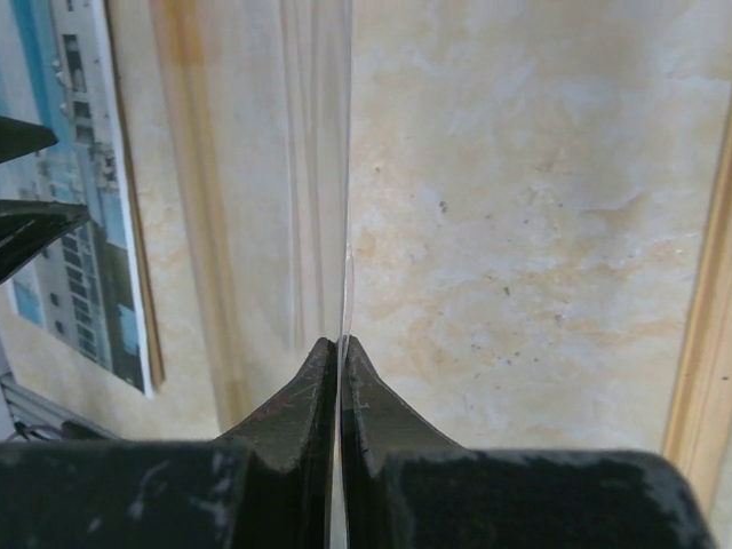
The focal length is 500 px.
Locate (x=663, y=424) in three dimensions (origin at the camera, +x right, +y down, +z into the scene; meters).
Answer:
(0.145, 0.073, 0.243)

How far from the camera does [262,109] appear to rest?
31.6 cm

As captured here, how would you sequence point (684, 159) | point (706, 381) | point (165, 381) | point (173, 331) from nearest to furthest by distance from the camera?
1. point (684, 159)
2. point (706, 381)
3. point (173, 331)
4. point (165, 381)

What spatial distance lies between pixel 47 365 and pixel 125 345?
0.239m

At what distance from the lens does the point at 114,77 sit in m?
0.381

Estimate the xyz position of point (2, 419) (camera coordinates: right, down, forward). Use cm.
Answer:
(-60.1, 23.9, 79.0)

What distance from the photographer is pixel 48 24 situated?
40.5cm

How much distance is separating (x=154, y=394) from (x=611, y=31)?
1.635 ft

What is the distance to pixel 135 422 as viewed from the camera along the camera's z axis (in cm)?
55.8

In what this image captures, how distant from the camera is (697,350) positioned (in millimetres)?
225

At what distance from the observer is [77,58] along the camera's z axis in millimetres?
398

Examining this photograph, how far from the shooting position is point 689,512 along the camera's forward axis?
0.031 metres

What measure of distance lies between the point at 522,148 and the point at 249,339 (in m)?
0.256

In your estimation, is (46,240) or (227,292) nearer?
(46,240)

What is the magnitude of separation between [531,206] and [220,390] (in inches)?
12.65

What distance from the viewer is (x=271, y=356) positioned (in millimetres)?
388

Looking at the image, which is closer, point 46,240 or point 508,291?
point 508,291

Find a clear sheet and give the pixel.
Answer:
(331, 170)
